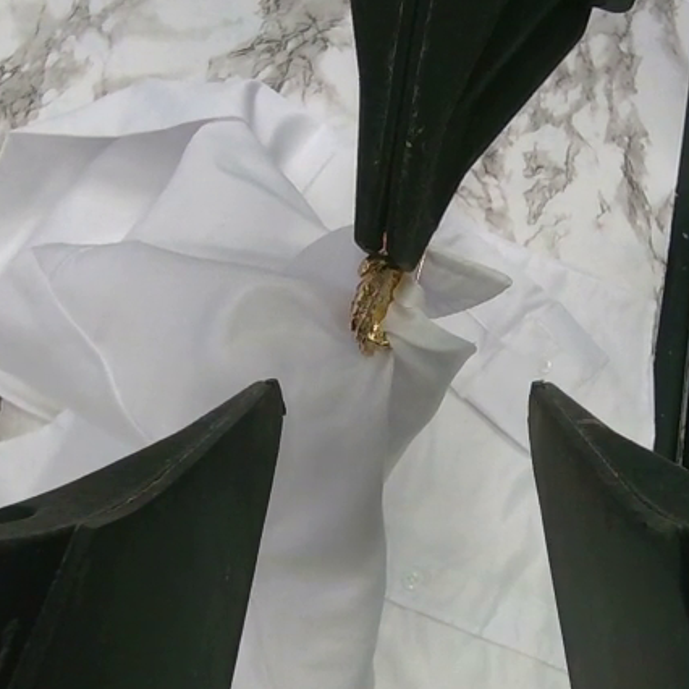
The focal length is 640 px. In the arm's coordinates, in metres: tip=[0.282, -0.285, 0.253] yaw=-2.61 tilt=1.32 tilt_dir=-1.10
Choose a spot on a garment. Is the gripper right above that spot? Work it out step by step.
Garment: at (157, 253)
Going straight down, the gripper lands at: (381, 429)
Gap right in the image ≈ -0.070 m
Gap up in the image ≈ 0.058 m
Image right, in the arm's axes = (cos(yaw), sin(yaw)) = (cos(-2.61), sin(-2.61)) = (-0.862, -0.507)
Image up, in the arm's axes = (-sin(yaw), cos(yaw)) = (0.507, -0.862)
Move = gap right · image right + gap up · image up = -0.070 · (-0.862, -0.507) + 0.058 · (0.507, -0.862) = (0.090, -0.015) m
New position = tip + move = (0.282, -0.285) + (0.090, -0.015) = (0.372, -0.300) m
Length of the move = √(0.090² + (-0.015)²) = 0.091 m
Lined up (within 0.02 m)? 0.091 ≥ 0.02, so no
